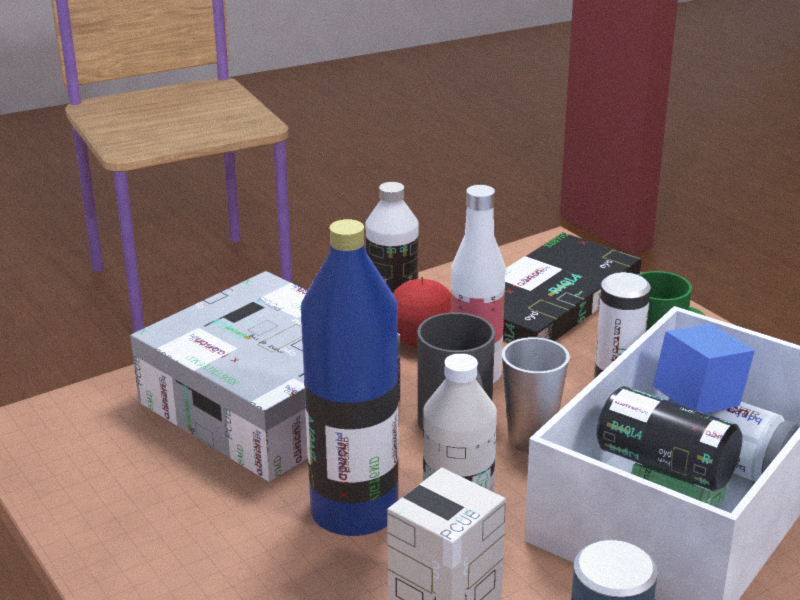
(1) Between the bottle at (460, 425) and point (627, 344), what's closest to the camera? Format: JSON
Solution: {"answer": "bottle at (460, 425)"}
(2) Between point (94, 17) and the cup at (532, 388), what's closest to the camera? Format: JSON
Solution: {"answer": "cup at (532, 388)"}
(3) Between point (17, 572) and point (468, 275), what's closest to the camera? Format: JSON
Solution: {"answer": "point (468, 275)"}
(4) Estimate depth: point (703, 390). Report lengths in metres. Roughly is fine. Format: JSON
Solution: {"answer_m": 1.3}
